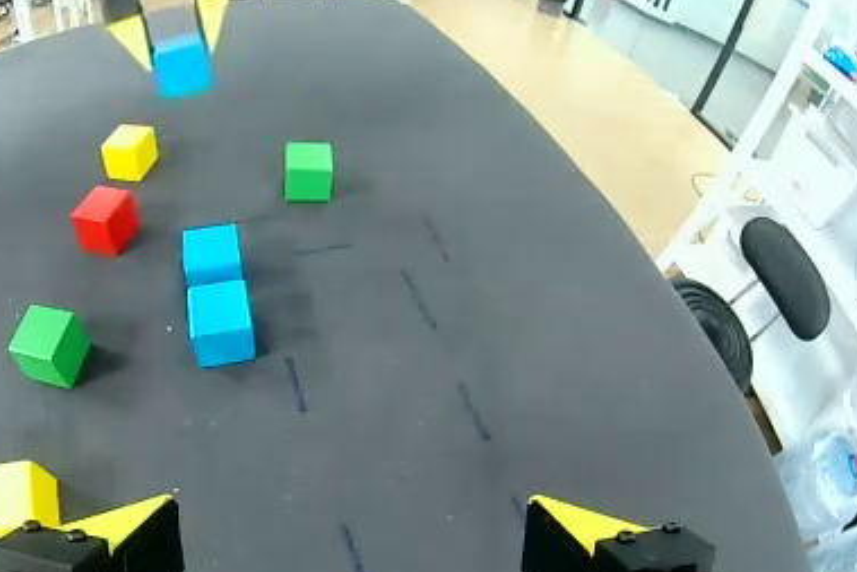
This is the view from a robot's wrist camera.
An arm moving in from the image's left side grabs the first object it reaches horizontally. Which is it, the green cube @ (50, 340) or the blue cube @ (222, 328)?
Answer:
the green cube
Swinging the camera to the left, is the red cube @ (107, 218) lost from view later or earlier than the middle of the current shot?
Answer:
later
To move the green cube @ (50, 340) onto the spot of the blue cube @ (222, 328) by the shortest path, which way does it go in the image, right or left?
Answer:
right
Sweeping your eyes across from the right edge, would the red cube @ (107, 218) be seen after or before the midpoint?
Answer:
after
